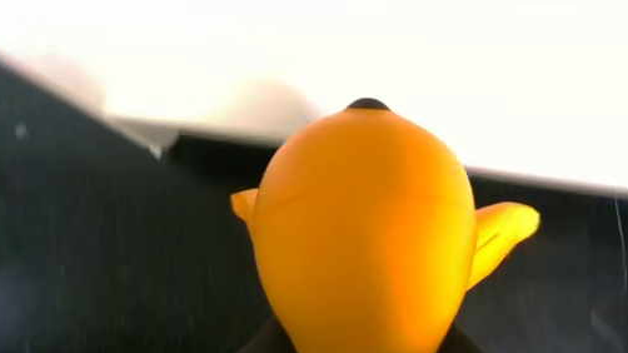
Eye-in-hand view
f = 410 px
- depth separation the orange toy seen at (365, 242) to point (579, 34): 162mm
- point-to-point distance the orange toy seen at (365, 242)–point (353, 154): 16mm
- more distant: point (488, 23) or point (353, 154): point (488, 23)
